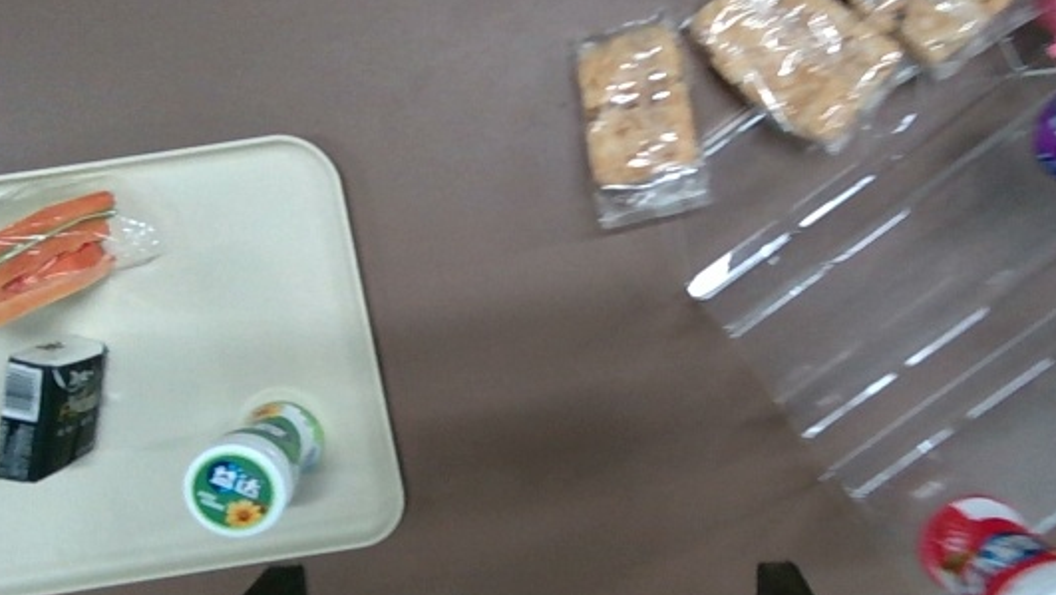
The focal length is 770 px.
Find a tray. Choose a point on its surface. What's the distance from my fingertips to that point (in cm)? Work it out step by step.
Where the fingertips would meet: pixel (539, 571), depth ≈ 15.5 cm
Tray: pixel (249, 311), depth ≈ 47.5 cm
Forward = object depth − fingertip depth = 47.5 − 15.5 = 32.0 cm
Right of the fingertips ≈ -20.0 cm
Down from the fingertips ≈ -5.1 cm
Distance = √(forward² + right² + down²) = √(32.0² + (-20.0)² + (-5.1)²) = 38.1 cm
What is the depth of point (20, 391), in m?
0.423
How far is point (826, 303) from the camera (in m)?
0.495
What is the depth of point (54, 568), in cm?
50.1
